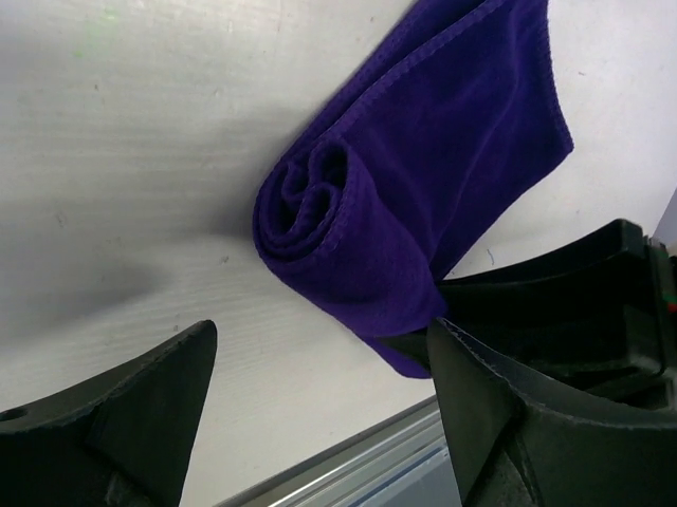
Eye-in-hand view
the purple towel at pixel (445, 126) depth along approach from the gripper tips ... 10.2 cm.
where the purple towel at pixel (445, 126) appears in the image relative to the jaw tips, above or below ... Above.
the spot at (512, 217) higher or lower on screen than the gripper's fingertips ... Higher.
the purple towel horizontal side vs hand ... Right.
